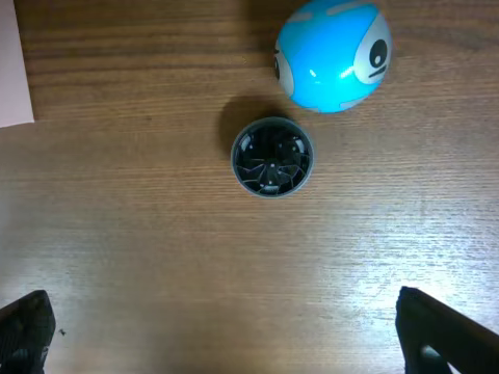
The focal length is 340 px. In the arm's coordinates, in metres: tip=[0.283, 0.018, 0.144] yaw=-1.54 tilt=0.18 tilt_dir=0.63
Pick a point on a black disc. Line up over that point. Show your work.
Black disc: pixel (272, 149)
Going straight down, the gripper lands at: (237, 183)
Error right in the picture: about 0.022 m
Error up in the picture: about 0.024 m
Picture right, in the arm's axes = (cos(yaw), sin(yaw)) = (cos(-1.54), sin(-1.54)) = (0.031, -1.000)
Picture up, in the arm's axes = (-sin(yaw), cos(yaw)) = (1.000, 0.031)
Move = error right * picture right + error up * picture up = 0.022 * (0.031, -1.000) + 0.024 * (1.000, 0.031) = (0.025, -0.021) m
Goal = tip + move = (0.283, 0.018) + (0.025, -0.021) = (0.308, -0.003) m
Distance to move = sqrt(0.025^2 + (-0.021)^2) = 0.033 m
Lined up before the move (within 0.02 m)? 0.033 >= 0.02, so no
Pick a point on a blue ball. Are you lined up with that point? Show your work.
Blue ball: pixel (333, 52)
Going straight down, the gripper lands at: (237, 183)
Error right in the picture: about 0.046 m
Error up in the picture: about 0.078 m
Picture right, in the arm's axes = (cos(yaw), sin(yaw)) = (cos(-1.54), sin(-1.54)) = (0.031, -1.000)
Picture up, in the arm's axes = (-sin(yaw), cos(yaw)) = (1.000, 0.031)
Move = error right * picture right + error up * picture up = 0.046 * (0.031, -1.000) + 0.078 * (1.000, 0.031) = (0.079, -0.044) m
Goal = tip + move = (0.283, 0.018) + (0.079, -0.044) = (0.362, -0.026) m
Distance to move = sqrt(0.079^2 + (-0.044)^2) = 0.090 m
Lined up (within 0.02 m)? 0.090 >= 0.02, so no
